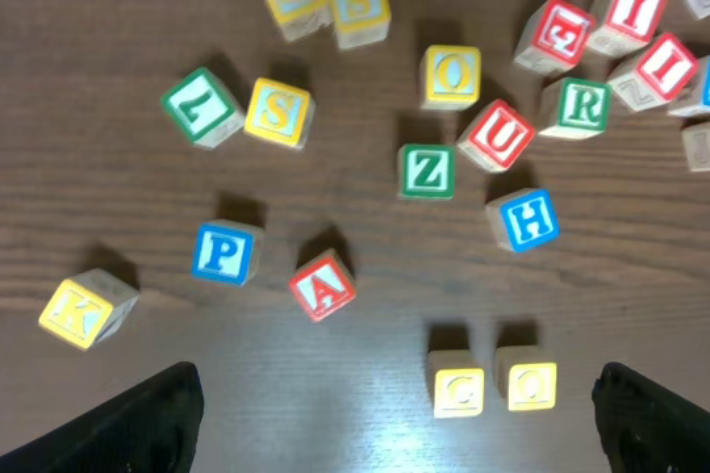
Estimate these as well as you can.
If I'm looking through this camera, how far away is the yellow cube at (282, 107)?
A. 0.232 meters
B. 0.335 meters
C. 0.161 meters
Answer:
A.
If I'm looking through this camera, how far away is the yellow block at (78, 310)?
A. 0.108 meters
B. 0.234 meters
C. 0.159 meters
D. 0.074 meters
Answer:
B.
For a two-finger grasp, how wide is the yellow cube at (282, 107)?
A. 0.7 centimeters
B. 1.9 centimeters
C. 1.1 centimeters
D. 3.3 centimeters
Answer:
D.
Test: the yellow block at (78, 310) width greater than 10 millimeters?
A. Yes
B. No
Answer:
A.
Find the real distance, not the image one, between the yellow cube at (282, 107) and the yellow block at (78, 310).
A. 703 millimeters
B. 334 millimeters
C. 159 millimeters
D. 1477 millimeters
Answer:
C.
